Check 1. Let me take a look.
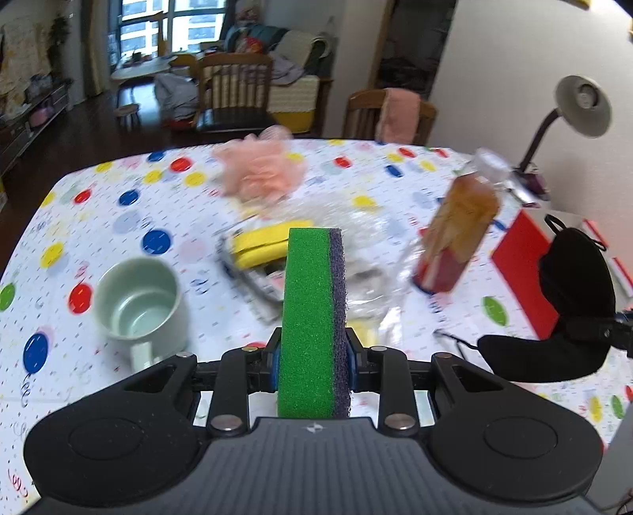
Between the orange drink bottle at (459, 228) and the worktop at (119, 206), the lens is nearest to the orange drink bottle.
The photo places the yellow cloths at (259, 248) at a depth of 302 millimeters.
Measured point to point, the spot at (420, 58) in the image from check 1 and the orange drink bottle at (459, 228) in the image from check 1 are 3739 millimeters apart.
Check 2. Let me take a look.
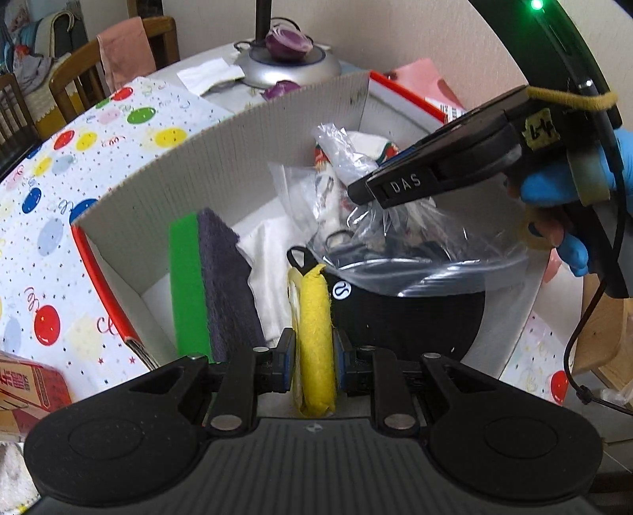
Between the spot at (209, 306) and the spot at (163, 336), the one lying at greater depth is the spot at (163, 336).
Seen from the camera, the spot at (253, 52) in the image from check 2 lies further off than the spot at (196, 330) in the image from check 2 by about 241 millimeters.
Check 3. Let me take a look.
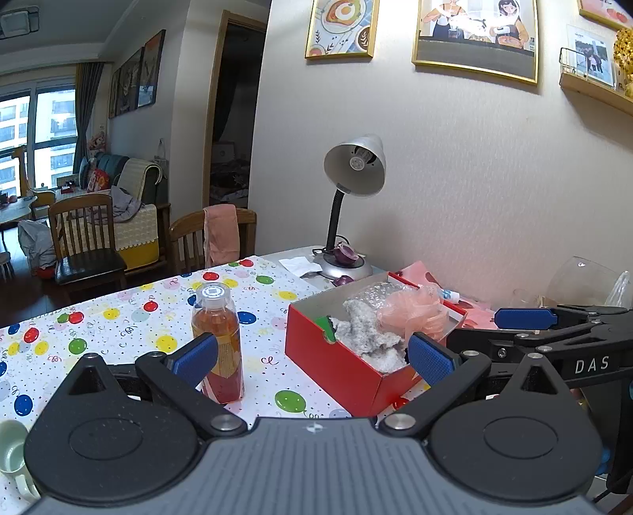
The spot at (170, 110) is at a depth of 1799 millimeters.
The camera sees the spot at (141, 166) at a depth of 1884 millimeters.
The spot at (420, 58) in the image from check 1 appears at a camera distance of 2835 millimeters.
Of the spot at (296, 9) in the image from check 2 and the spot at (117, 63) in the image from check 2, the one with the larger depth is the spot at (117, 63) in the image from check 2.
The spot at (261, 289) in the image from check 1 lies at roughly 303 millimeters from the camera.
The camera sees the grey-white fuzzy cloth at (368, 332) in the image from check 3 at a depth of 441 millimeters.
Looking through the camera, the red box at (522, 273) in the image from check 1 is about 365 millimeters away.
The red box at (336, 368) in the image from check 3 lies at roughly 423 millimeters from the camera.
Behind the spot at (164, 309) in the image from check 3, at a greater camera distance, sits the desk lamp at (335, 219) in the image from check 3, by 268 millimeters.
